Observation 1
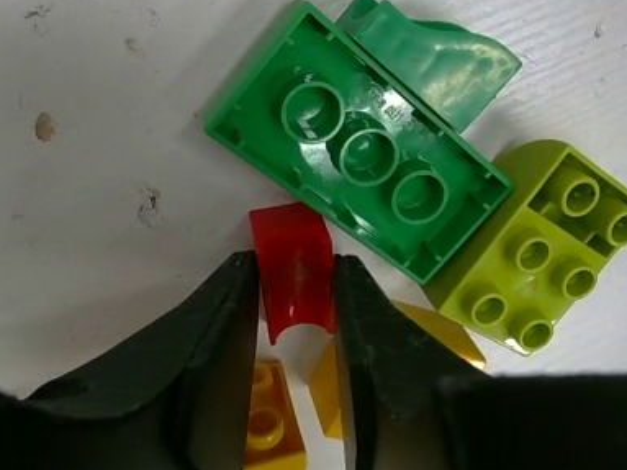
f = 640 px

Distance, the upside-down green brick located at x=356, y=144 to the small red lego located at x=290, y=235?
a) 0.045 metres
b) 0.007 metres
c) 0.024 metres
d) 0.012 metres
c)
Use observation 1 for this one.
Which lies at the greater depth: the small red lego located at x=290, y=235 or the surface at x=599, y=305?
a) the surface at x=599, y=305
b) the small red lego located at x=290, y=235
a)
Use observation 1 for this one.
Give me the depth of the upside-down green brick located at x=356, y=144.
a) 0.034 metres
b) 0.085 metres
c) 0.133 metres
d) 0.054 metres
c)
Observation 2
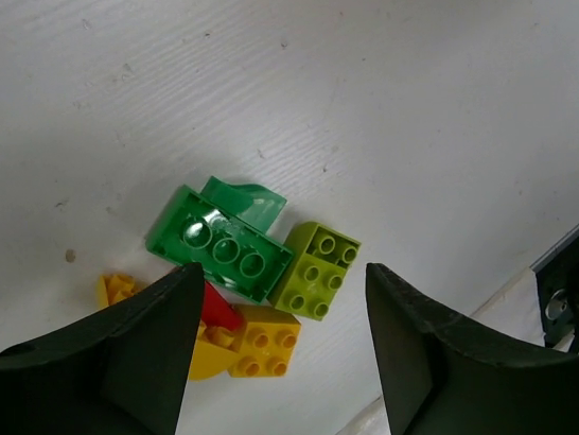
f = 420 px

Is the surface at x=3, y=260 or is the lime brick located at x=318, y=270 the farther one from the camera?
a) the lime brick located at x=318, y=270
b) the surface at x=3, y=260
a)
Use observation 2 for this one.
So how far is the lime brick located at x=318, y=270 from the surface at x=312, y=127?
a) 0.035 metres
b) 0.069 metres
b)
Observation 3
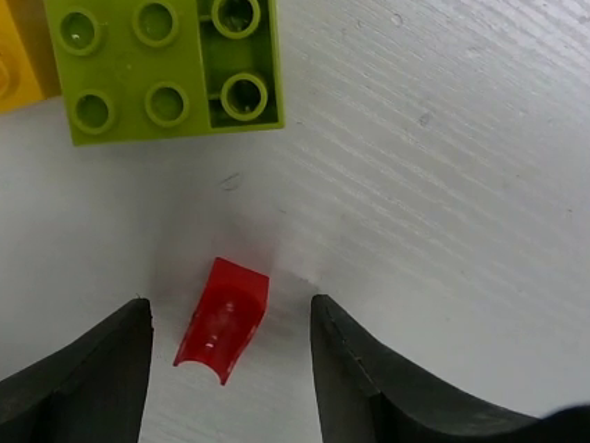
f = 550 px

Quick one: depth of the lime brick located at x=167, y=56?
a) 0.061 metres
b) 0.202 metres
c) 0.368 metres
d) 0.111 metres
d)
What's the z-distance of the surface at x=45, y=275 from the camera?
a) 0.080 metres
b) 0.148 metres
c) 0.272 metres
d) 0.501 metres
b)
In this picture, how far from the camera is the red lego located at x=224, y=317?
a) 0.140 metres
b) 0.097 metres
a)
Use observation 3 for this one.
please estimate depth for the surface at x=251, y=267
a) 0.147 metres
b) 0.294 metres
a)
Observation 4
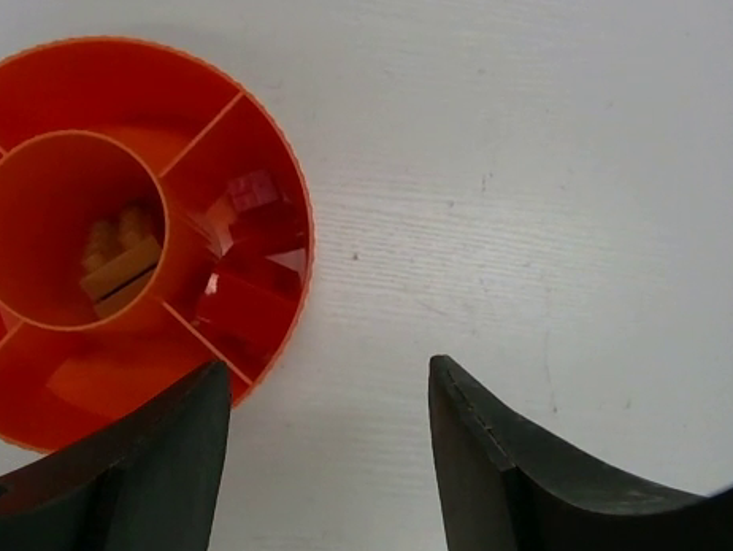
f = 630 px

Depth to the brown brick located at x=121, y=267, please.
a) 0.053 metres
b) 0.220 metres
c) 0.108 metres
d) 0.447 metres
b)
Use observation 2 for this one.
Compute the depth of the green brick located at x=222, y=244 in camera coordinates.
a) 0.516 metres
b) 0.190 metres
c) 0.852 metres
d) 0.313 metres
b)
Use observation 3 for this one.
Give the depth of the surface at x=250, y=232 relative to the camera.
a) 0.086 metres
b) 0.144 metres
b)
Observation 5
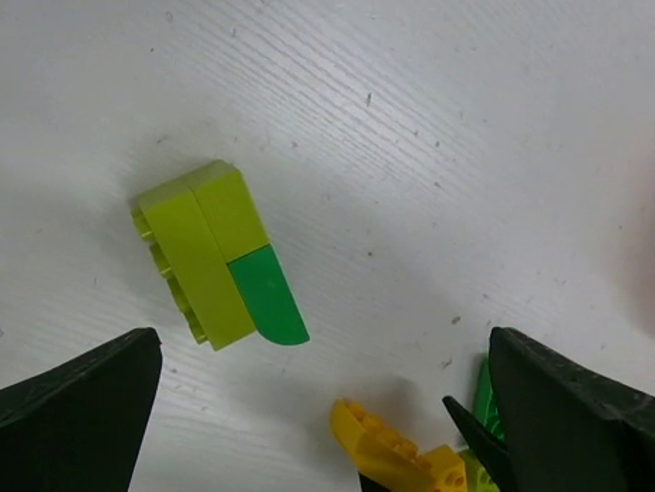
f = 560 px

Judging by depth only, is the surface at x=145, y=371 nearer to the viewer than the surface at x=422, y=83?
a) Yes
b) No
a)
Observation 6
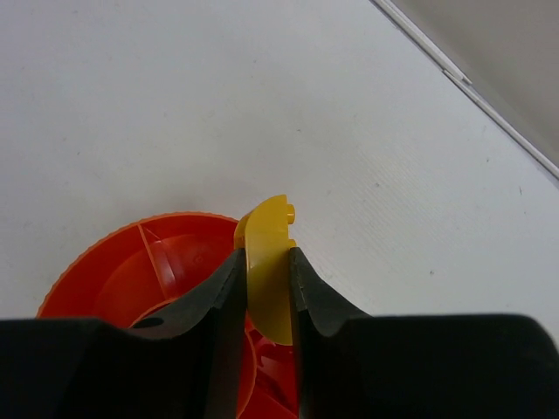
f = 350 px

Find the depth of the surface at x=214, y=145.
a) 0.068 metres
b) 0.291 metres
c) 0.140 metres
b)
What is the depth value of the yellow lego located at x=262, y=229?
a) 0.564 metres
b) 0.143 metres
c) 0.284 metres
b)
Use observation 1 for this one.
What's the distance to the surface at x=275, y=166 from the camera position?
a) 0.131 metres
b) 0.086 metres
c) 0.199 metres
a)
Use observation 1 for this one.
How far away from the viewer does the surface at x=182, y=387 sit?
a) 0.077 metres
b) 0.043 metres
a)
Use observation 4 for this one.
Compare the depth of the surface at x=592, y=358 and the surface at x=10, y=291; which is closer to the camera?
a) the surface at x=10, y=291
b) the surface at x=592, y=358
a)
